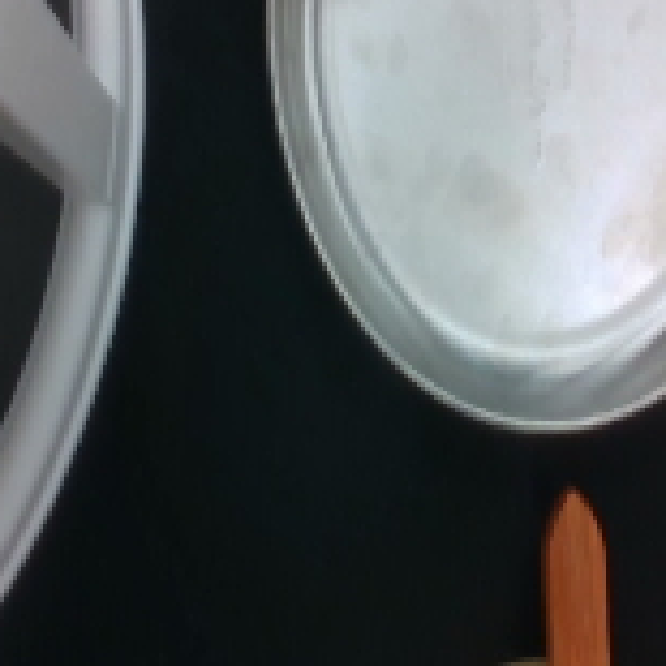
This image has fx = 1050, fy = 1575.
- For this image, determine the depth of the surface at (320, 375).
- 32.1 centimetres
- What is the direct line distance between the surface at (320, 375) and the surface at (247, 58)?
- 6.9 centimetres
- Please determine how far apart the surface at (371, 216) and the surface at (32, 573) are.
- 12.5 centimetres
